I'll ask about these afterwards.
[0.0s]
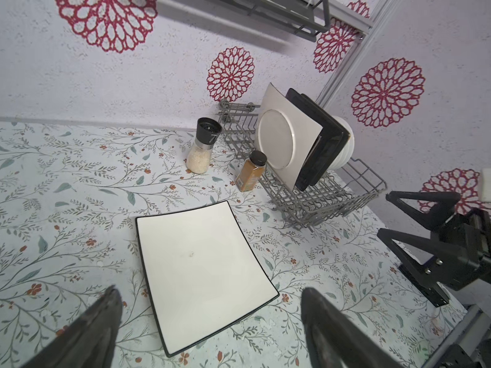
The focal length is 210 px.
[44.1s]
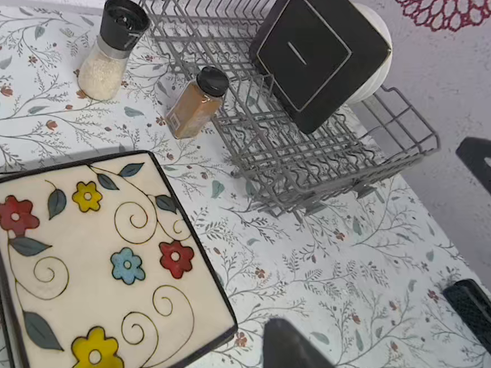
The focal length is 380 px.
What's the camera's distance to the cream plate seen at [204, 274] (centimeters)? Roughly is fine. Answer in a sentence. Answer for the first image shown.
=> The camera is separated from the cream plate seen at [204, 274] by 38 cm.
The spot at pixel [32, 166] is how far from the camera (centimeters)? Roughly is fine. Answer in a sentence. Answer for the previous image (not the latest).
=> The camera sees the spot at pixel [32, 166] at a depth of 36 cm.
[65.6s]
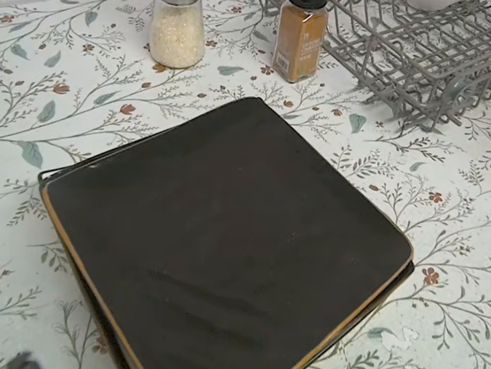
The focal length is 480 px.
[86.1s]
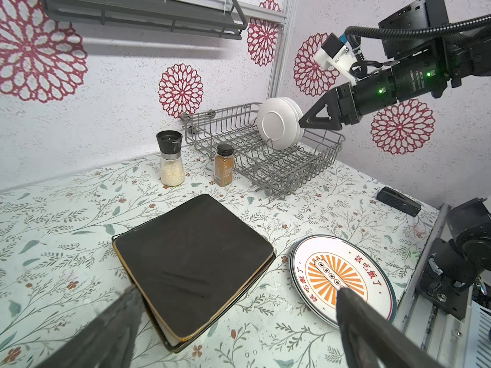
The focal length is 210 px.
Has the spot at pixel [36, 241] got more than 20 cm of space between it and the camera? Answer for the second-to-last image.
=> Yes
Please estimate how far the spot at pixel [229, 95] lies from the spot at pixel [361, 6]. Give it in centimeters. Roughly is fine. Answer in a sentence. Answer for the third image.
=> The actual distance between the spot at pixel [229, 95] and the spot at pixel [361, 6] is close to 30 cm.
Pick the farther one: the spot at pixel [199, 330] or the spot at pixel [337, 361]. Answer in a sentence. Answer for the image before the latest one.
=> Of the spot at pixel [199, 330] and the spot at pixel [337, 361], the one with the larger depth is the spot at pixel [337, 361].
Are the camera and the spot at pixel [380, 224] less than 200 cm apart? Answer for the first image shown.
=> Yes
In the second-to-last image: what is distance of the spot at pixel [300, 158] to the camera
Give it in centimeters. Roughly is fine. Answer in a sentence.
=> Looking through the camera, the spot at pixel [300, 158] is about 41 cm away.
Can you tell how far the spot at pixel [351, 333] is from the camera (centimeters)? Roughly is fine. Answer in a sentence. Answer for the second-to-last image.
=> In camera coordinates, the spot at pixel [351, 333] has a depth of 38 cm.
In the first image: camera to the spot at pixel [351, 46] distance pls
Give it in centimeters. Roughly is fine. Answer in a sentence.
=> In camera coordinates, the spot at pixel [351, 46] has a depth of 84 cm.
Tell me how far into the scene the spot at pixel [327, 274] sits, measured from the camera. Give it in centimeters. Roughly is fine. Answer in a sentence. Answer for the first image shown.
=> From where the picture was taken, the spot at pixel [327, 274] is about 51 cm away.
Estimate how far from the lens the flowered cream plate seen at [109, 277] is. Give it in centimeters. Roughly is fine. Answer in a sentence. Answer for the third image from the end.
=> Relative to the camera, the flowered cream plate seen at [109, 277] sits at a depth of 37 cm.
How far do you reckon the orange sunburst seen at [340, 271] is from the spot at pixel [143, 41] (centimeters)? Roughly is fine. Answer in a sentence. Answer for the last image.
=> The distance separating the orange sunburst seen at [340, 271] and the spot at pixel [143, 41] is roughly 73 cm.
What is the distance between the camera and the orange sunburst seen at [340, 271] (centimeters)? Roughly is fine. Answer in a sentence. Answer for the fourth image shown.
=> Along the camera's viewing axis, the orange sunburst seen at [340, 271] is 40 cm out.
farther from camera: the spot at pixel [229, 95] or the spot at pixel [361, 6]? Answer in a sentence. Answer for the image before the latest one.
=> Checking the spot at pixel [229, 95] against the spot at pixel [361, 6], the farther from the camera turns out to be the spot at pixel [361, 6].
